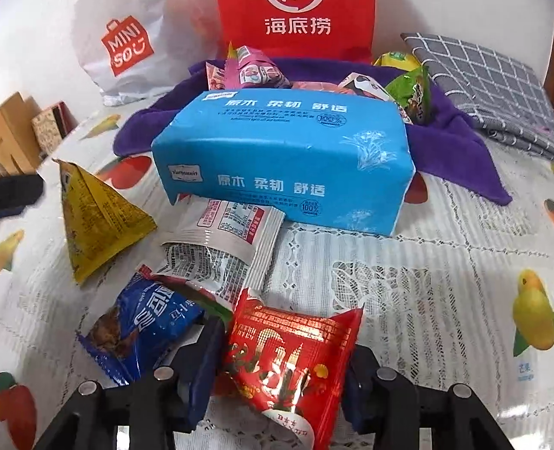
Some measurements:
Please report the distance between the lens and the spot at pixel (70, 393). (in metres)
~0.094 m
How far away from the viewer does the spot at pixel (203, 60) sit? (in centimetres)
~34.8 cm
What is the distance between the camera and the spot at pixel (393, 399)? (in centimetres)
~5.7 cm
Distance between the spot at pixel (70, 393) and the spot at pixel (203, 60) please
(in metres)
~0.438 m
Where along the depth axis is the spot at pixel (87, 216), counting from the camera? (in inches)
~5.6 in
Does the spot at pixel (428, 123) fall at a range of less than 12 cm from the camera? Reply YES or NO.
NO
